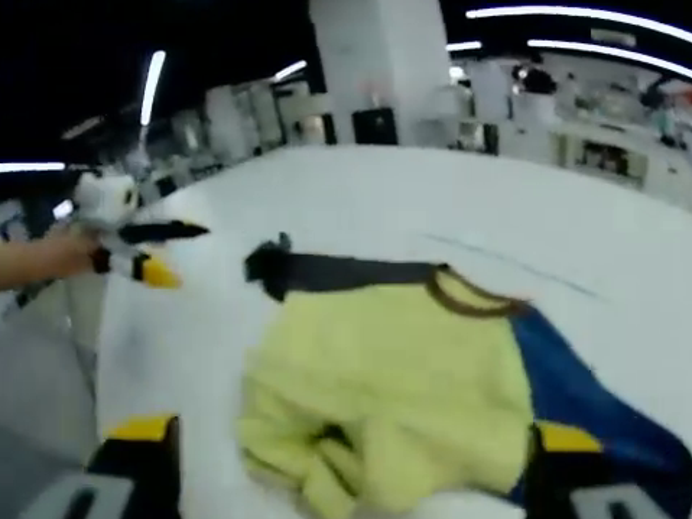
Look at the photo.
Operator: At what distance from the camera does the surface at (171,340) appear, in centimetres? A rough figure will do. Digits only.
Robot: 37
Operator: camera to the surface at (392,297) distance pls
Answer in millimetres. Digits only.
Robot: 362
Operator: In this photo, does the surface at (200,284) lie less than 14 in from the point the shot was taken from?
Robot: nope
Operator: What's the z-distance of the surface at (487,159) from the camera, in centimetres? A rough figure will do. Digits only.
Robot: 89
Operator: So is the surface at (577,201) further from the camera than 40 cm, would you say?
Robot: yep
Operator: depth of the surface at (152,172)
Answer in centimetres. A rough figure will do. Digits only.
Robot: 451
